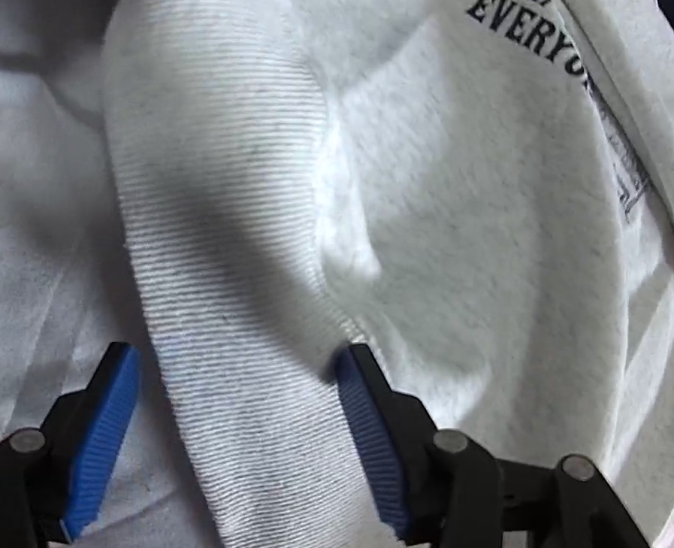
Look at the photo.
Estimate how far from the lens the point at (400, 517) is. Use cm. A rough figure will do. Don't use digits. seven centimetres
Say the depth of the point at (491, 188). Use cm. A rough figure will do. Don't use digits. nineteen centimetres
So how far is the point at (325, 350) from the point at (572, 266) (cm)? A rough figure will do. Don't use digits. thirteen centimetres
Has the point at (325, 350) got more than 6 centimetres of space between it and the camera? Reply YES or NO. YES
i need the depth for the point at (572, 266)
Use cm. A rough figure will do. Don't use digits. nineteen centimetres
How much further from the lens than the point at (294, 495) is the point at (517, 197) (cm)? A rough figure will do. Don't use digits. seven centimetres
How far away does the point at (527, 80) sit from the point where this was shot (cm)? A rough figure will do. Don't use digits. nineteen centimetres
